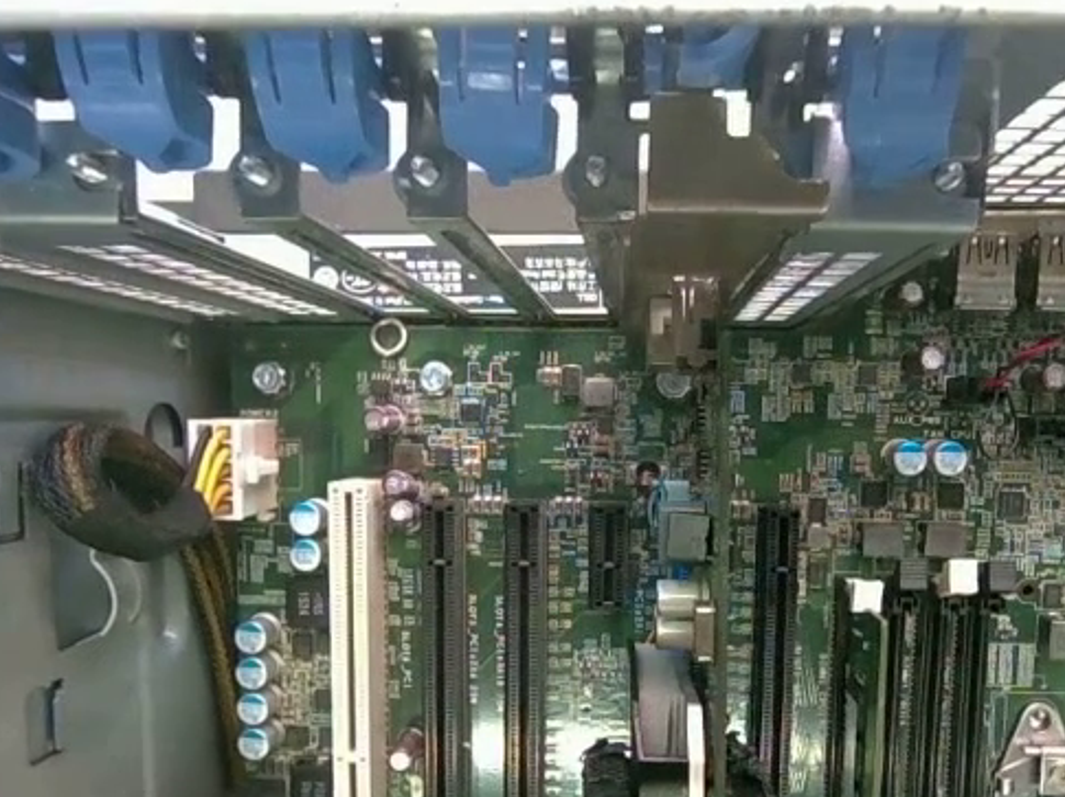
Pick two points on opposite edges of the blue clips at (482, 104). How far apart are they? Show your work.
Physical span ~ 1.1 cm
Edges: (443, 107), (550, 101)
Span in the image = sqrt((550 - 443)**2 + (107 - 101)**2) = 107 px
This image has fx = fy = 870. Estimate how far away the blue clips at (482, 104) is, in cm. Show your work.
Distance from the camera = focal length * physical span / span in the image = 870 * 1.1 / 107 = 8.9 cm
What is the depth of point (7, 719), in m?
0.153
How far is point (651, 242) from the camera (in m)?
0.118
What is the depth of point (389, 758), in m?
0.215
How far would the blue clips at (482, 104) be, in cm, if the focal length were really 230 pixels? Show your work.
Distance from the camera = focal length * physical span / span in the image = 230 * 1.1 / 107 = 2.4 cm
